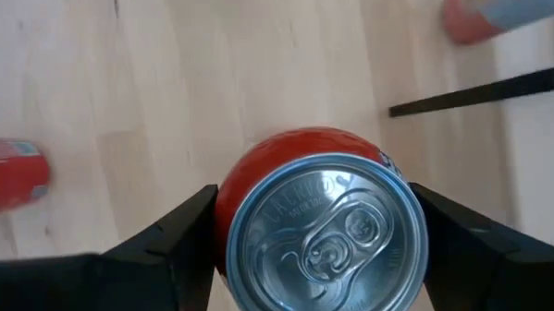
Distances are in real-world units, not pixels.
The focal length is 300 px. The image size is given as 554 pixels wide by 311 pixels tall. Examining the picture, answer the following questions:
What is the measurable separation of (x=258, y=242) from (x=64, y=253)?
0.310 metres

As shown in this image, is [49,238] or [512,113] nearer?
[49,238]

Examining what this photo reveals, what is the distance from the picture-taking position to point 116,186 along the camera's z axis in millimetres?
299

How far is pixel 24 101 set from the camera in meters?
0.290

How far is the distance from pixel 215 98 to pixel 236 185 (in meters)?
0.230

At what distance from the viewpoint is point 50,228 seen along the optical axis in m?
0.298

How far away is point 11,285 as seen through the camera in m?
0.036

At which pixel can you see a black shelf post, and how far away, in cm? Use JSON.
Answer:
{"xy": [477, 93], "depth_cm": 18.4}

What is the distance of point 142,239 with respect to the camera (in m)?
0.069

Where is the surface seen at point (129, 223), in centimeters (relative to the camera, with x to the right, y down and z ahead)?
(-14.8, 6.8, 30.2)

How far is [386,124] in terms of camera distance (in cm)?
31.4

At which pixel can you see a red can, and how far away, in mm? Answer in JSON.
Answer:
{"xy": [326, 238], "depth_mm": 79}

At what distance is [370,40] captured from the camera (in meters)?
0.308

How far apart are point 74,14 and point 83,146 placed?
0.126m

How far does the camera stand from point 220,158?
0.999 ft

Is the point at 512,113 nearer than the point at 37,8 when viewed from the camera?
No

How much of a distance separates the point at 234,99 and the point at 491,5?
240 millimetres

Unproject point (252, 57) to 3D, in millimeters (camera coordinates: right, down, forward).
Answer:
(-24, -98, 302)

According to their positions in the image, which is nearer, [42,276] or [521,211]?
[42,276]
